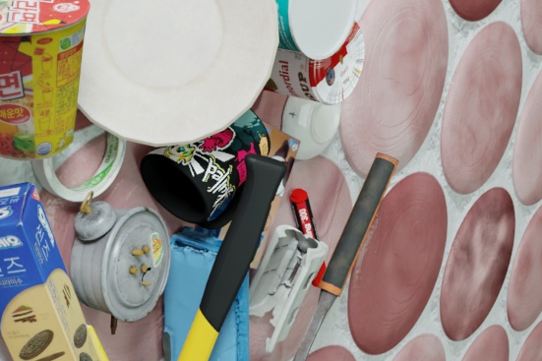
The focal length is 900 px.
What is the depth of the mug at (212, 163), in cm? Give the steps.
Opposite edges: (146, 186), (269, 135)
Real size parallel to the image plane ~ 12.8 cm
Size in the image = sqrt((269 - 146)**2 + (186 - 135)**2) = 133 px
Distance = focal length * real size / size in the image = 900 * 12.8 / 133 = 86.6 cm
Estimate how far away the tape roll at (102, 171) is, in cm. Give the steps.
Opposite edges: (38, 183), (126, 149)
Real size parallel to the image plane ~ 8.1 cm
Size in the image = sqrt((126 - 38)**2 + (183 - 149)**2) = 94 px
Distance = focal length * real size / size in the image = 900 * 8.1 / 94 = 77.6 cm
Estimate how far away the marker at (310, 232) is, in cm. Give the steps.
Opposite edges: (296, 188), (320, 281)
Real size parallel to the image plane ~ 11.6 cm
Size in the image = sqrt((320 - 296)**2 + (281 - 188)**2) = 96 px
Distance = focal length * real size / size in the image = 900 * 11.6 / 96 = 108.8 cm
